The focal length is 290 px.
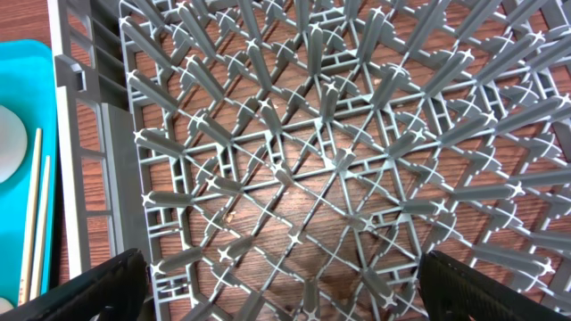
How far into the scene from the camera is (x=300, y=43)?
0.322m

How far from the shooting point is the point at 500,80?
29.7 cm

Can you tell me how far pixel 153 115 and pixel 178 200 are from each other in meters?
0.117

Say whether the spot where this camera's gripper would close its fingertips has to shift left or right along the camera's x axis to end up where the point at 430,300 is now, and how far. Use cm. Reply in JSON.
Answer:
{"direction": "right", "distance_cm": 4.6}

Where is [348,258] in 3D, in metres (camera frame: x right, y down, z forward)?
(0.065, 0.097, 0.285)

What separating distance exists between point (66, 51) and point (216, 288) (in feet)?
0.831

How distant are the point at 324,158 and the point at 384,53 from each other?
13.6cm

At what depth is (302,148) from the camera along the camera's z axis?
303 millimetres

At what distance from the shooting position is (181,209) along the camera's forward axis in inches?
11.84

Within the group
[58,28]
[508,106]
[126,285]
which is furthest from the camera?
[508,106]

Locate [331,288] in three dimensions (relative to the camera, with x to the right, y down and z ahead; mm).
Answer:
(48, 127, 284)

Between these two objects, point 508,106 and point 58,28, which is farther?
point 508,106

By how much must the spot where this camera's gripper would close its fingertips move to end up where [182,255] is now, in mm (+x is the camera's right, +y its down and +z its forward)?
(-87, 49, 157)

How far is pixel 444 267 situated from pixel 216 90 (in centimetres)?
26.0

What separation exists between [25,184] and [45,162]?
3.3 cm

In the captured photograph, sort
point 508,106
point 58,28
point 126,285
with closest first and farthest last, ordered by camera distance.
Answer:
point 126,285 → point 58,28 → point 508,106

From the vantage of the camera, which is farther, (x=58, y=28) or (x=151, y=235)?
(x=151, y=235)

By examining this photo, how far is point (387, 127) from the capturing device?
0.296 m

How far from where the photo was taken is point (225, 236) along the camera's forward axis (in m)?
0.301

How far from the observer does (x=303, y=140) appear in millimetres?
305

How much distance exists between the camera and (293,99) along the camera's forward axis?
0.971ft

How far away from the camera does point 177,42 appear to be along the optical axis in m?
0.319

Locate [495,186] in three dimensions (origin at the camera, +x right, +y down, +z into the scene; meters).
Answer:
(0.161, 0.021, 0.217)

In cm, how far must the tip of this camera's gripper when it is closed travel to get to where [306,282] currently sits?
19.3

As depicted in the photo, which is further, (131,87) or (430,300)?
(131,87)

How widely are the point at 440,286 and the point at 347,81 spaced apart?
0.783 ft

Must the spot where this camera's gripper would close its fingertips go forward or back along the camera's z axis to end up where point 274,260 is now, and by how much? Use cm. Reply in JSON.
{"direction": "forward", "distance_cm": 19.1}
